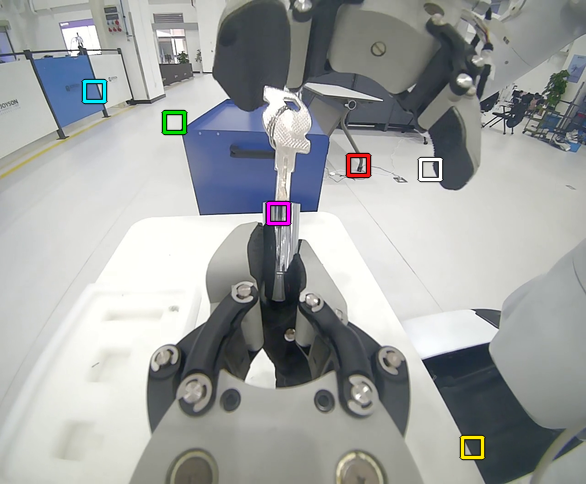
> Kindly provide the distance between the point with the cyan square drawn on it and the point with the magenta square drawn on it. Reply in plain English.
Around 5.801 meters, point to point.
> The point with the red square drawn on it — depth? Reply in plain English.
Somewhere near 2.594 meters.
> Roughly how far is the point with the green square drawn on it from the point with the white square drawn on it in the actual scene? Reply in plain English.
About 4.225 meters apart.
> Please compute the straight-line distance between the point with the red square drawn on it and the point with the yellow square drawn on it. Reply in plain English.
Around 2.610 meters.
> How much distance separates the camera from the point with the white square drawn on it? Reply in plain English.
The camera is 2.796 meters from the point with the white square drawn on it.
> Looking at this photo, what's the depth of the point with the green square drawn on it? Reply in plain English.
Somewhere near 3.880 meters.
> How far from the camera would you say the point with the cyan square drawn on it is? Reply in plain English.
That's 3.779 meters.
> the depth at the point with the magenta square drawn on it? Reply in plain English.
It's roughly 0.113 meters from the lens.
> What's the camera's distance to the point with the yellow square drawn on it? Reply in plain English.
Somewhere near 0.489 meters.
